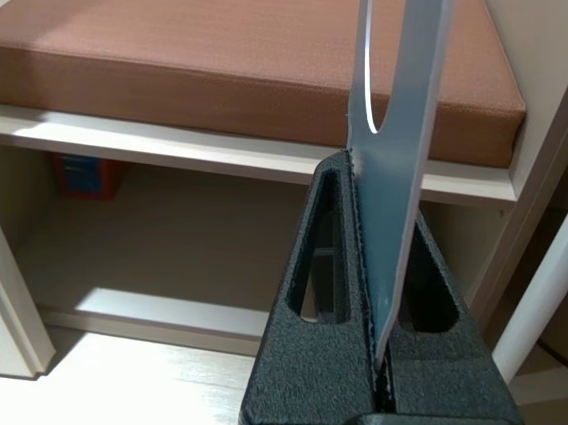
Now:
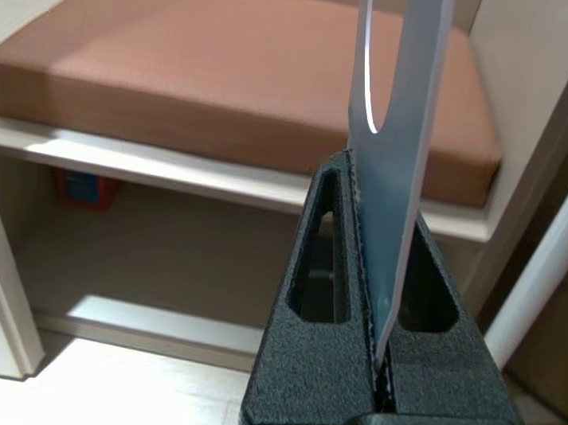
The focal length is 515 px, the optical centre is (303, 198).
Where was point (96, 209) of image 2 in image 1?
[100, 200]
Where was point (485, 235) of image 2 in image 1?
[512, 196]
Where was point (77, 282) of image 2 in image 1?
[85, 276]
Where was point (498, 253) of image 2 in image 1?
[526, 216]
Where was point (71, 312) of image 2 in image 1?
[79, 306]
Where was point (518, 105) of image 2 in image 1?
[542, 50]
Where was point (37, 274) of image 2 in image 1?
[42, 270]
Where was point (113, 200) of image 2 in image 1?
[116, 189]
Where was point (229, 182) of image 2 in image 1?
[231, 156]
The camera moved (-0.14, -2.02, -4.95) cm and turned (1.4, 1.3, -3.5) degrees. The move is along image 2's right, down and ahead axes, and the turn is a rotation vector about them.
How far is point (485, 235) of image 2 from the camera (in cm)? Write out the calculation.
Match in image 1: (512, 196)
Lens distortion: small
With the camera's turn undone = (512, 196) rotated by (-1.4, -1.3, 3.5) degrees = (498, 221)
Parallax in y = 221 − 235 = -14 px
Pixels from centre = 221 − 198 = 23 px
Depth = (focal length × move down − pixels from centre × move ahead) / parallax = (515 × (-2.02) − 23 × (-4.95)) / (-14) = (-1040.3 − (-113.85)) / (-14) = -926.45 / (-14) = 66.2 cm
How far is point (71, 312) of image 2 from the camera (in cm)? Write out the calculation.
Match in image 1: (79, 306)
Lens distortion: small
With the camera's turn undone = (79, 306) rotated by (-1.4, -1.3, 3.5) degrees = (57, 306)
Parallax in x = 57 − 71 = -14 px
Pixels from centre = 57 − 303 = -246 px
Depth = (focal length × move right − pixels from centre × move ahead) / parallax = (515 × (-0.14) − (-246) × (-4.95)) / (-14) = (-72.1 − 1217.7) / (-14) = -1289.8 / (-14) = 92.1 cm
